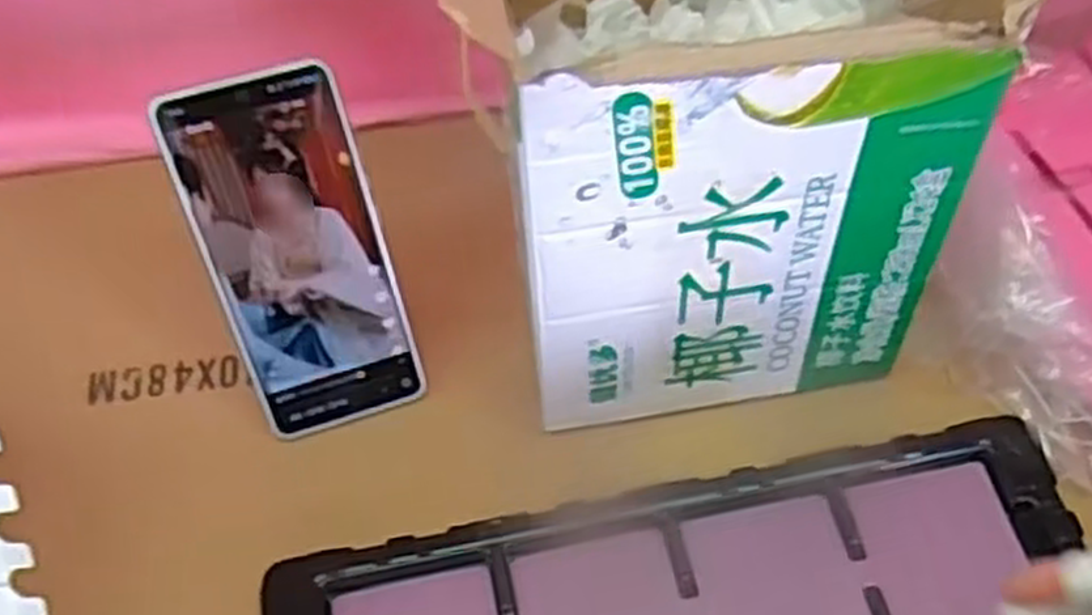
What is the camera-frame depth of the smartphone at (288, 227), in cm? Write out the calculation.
Edge pixels: (236, 77), (343, 423)
True size across the line of sight ~ 16.6 cm
Size in pixels = sqrt((343 - 236)**2 + (423 - 77)**2) = 362 px
Focal length ~ 1050 px
Depth = focal length * true size / size in pixels = 1050 * 16.6 / 362 = 48.1 cm
